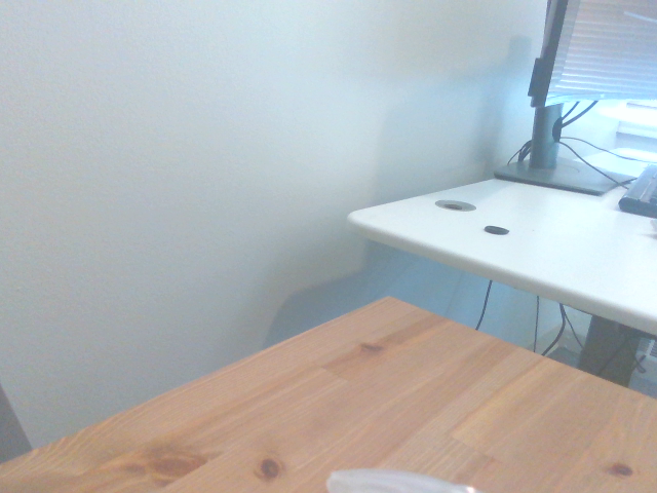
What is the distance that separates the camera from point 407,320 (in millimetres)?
656

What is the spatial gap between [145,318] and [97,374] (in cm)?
8.6

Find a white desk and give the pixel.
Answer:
[534, 241]

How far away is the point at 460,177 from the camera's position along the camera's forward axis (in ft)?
4.14

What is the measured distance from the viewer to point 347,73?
3.014 feet

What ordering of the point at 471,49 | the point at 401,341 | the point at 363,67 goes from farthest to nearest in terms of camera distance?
1. the point at 471,49
2. the point at 363,67
3. the point at 401,341

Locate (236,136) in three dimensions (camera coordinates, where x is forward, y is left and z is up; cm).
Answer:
(80.4, 11.5, 15.3)

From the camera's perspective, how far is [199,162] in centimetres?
77.5

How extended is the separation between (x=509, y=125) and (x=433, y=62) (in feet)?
1.17

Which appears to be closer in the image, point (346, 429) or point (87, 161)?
point (346, 429)

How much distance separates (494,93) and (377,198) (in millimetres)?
378

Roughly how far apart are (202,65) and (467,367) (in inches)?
17.92

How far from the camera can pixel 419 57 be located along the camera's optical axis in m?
1.03

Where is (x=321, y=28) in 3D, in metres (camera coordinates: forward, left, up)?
(0.852, 0.005, 0.308)

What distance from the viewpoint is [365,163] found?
102.1 centimetres

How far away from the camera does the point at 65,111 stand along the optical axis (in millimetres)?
635

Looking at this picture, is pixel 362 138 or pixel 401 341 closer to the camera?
pixel 401 341

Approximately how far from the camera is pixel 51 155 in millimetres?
639
